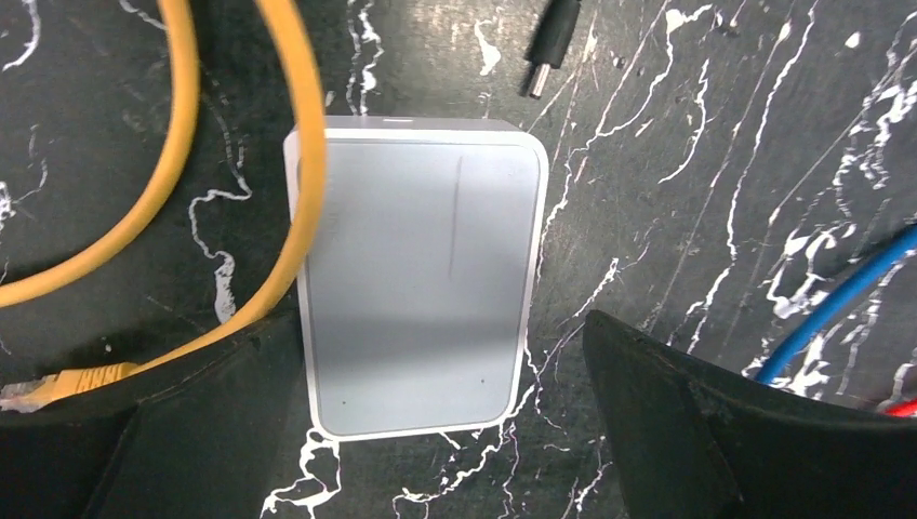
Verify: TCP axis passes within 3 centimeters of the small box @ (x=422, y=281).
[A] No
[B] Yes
B
